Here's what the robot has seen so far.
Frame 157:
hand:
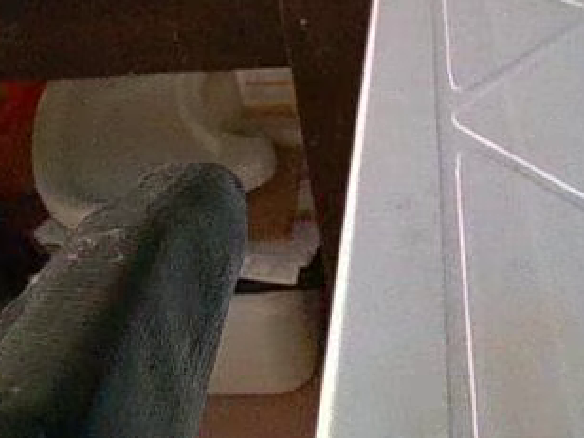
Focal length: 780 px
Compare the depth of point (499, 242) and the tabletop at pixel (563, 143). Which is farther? tabletop at pixel (563, 143)
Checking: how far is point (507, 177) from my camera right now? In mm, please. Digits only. 220
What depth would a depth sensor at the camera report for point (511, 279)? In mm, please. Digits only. 186
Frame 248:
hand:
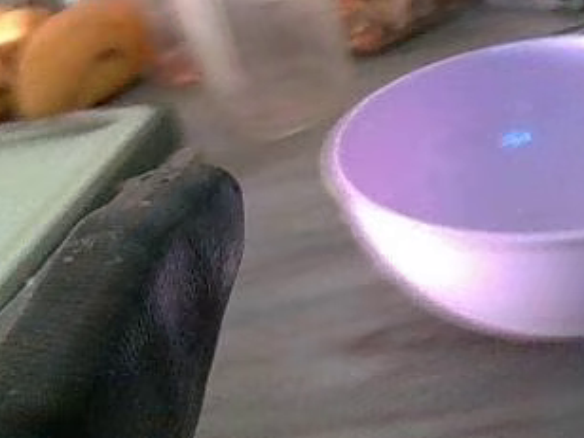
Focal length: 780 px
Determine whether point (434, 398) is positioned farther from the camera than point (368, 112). No
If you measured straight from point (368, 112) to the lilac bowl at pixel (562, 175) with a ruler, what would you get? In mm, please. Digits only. 76
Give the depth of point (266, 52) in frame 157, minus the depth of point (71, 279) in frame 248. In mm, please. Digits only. 431
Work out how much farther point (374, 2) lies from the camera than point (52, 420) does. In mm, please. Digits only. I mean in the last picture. 426
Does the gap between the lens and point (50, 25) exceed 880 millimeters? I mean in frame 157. No
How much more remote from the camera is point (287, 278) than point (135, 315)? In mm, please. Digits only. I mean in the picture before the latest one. 860
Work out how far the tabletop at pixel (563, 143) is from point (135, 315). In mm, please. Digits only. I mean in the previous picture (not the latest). 188
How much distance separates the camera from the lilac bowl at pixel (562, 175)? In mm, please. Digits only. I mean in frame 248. 273
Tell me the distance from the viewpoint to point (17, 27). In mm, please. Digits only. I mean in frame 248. 575
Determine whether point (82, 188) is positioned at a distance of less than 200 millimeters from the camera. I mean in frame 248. No
